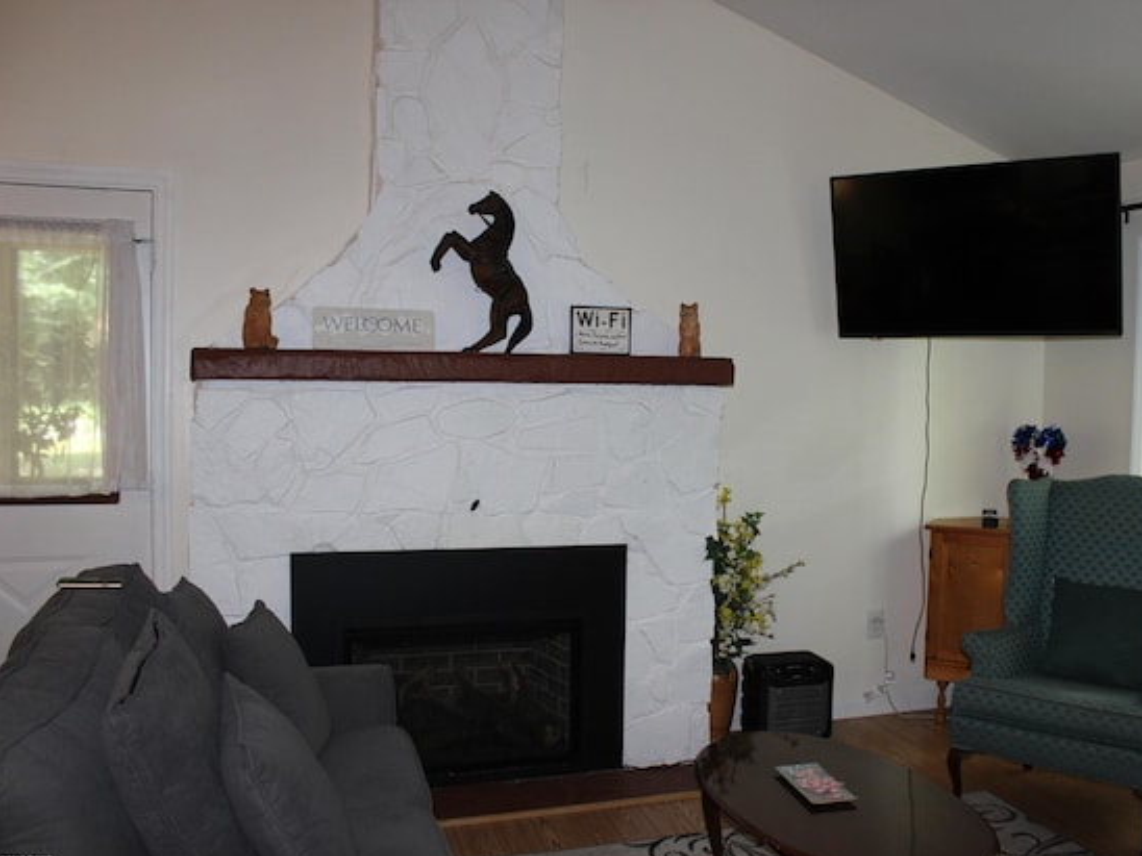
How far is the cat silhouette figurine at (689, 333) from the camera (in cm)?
397.7
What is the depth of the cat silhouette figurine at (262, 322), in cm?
347.7
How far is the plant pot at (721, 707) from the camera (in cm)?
424.2
